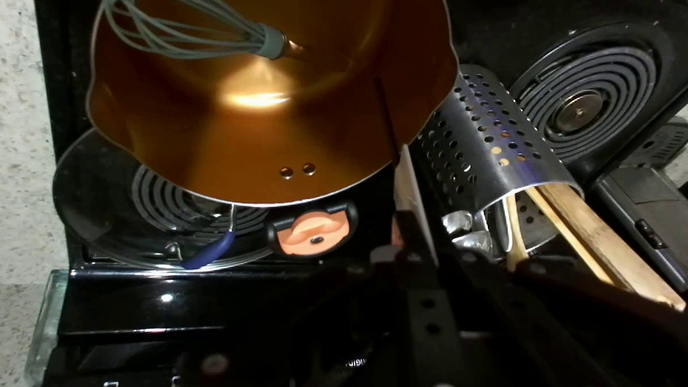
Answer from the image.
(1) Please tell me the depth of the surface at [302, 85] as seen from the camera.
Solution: 16.7 in
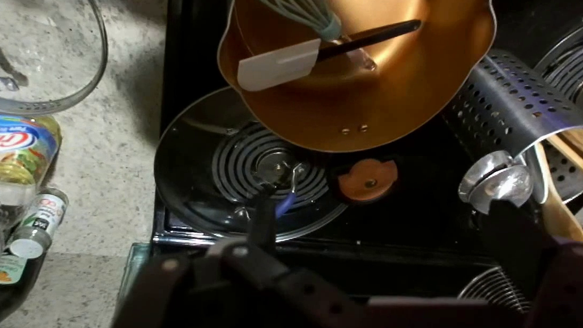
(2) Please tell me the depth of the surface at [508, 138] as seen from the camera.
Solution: 15.4 in
